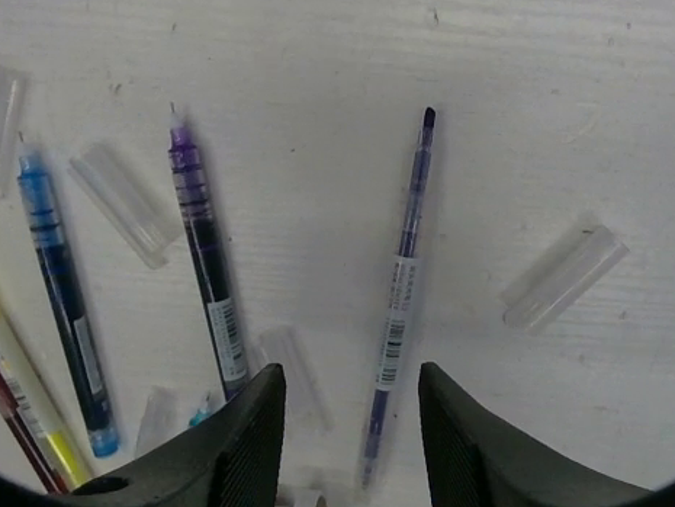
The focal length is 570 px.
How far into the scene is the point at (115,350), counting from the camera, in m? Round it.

About 0.22 m.

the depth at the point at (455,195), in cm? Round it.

About 18 cm.

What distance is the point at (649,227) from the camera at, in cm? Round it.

About 18 cm.

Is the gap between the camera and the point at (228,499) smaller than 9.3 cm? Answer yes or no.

Yes.

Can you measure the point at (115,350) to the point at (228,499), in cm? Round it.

About 16 cm.

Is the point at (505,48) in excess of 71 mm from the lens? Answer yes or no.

Yes.

